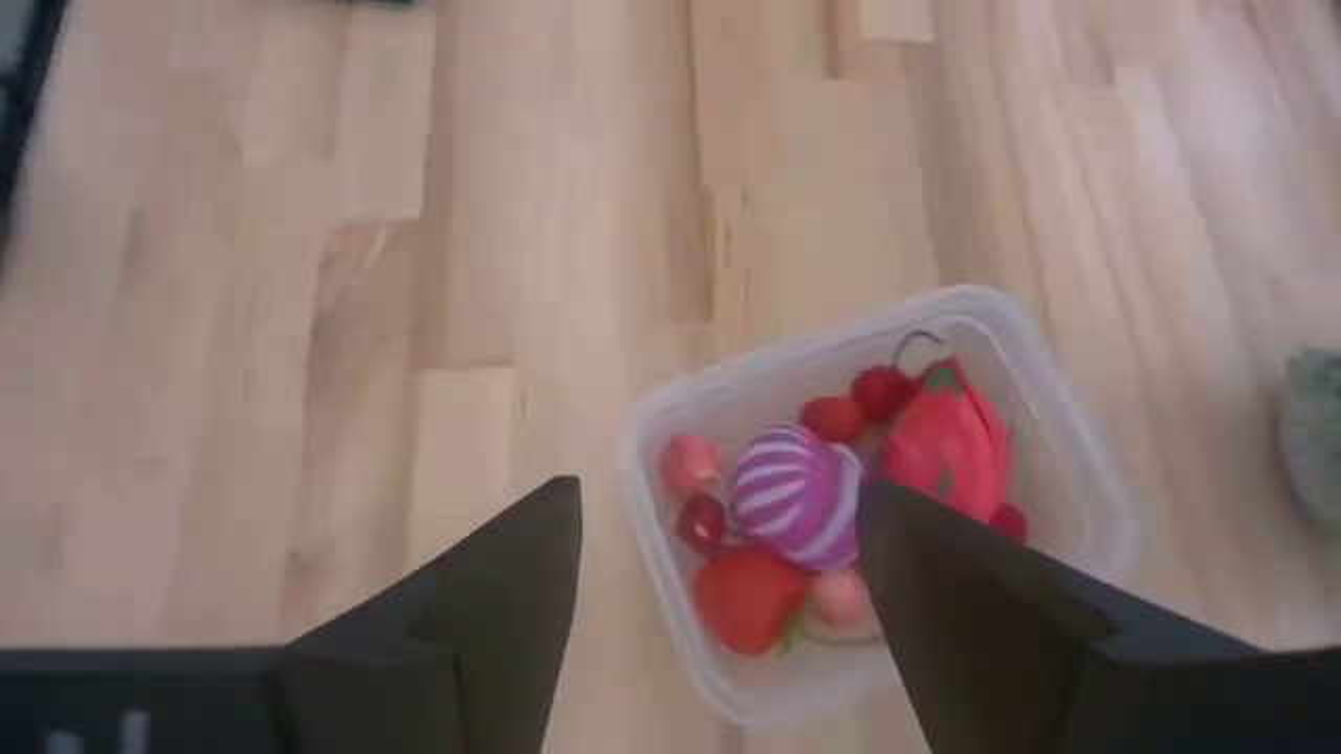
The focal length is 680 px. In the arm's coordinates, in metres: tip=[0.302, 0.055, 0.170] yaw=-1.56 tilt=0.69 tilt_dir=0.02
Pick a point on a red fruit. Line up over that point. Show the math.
Red fruit: pixel (751, 587)
Where the gripper would land: (695, 568)
Gap right in the image ≈ 0.020 m
Gap up in the image ≈ -0.008 m
Image right, in the arm's axes = (cos(yaw), sin(yaw)) = (cos(-1.56), sin(-1.56)) = (0.011, -1.000)
Image up, in the arm's axes = (-sin(yaw), cos(yaw)) = (1.000, 0.011)
Move = gap right × image right + gap up × image up = 0.020 × (0.011, -1.000) + (-0.008) × (1.000, 0.011) = (-0.008, -0.020) m
New position = tip + move = (0.302, 0.055) + (-0.008, -0.020) = (0.294, 0.035) m
Distance to move = √((-0.008)² + (-0.020)²) = 0.022 m
Already lined up (within 0.02 m)? 0.022 ≥ 0.02, so no
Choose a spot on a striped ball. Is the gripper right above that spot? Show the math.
Striped ball: pixel (799, 472)
Where the gripper would land: (695, 568)
Gap right in the image ≈ 0.037 m
Gap up in the image ≈ 0.033 m
Image right, in the arm's axes = (cos(yaw), sin(yaw)) = (cos(-1.56), sin(-1.56)) = (0.011, -1.000)
Image up, in the arm's axes = (-sin(yaw), cos(yaw)) = (1.000, 0.011)
Move = gap right × image right + gap up × image up = 0.037 × (0.011, -1.000) + 0.033 × (1.000, 0.011) = (0.033, -0.037) m
New position = tip + move = (0.302, 0.055) + (0.033, -0.037) = (0.335, 0.018) m
Distance to move = √(0.033² + (-0.037)²) = 0.050 m
Lined up (within 0.02 m)? 0.050 ≥ 0.02, so no
